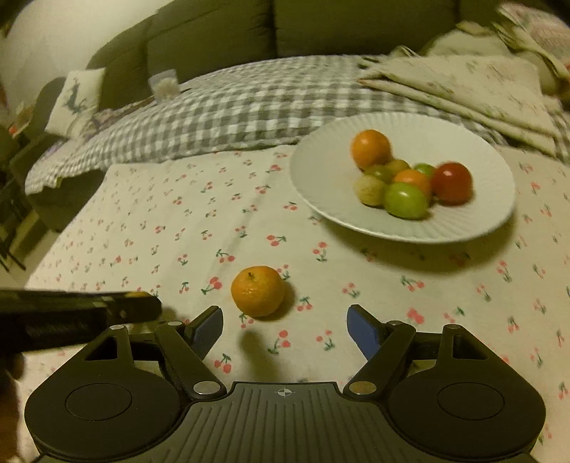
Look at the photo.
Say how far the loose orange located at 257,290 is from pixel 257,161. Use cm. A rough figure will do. I'd say 21 cm.
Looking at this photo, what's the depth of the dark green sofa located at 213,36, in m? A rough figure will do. 0.69 m from the camera.
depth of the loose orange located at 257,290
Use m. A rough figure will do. The camera is 0.17 m from the loose orange located at 257,290.
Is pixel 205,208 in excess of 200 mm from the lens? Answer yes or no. Yes.
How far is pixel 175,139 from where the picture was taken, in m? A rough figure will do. Approximately 0.39 m.
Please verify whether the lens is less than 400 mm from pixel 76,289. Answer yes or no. Yes.
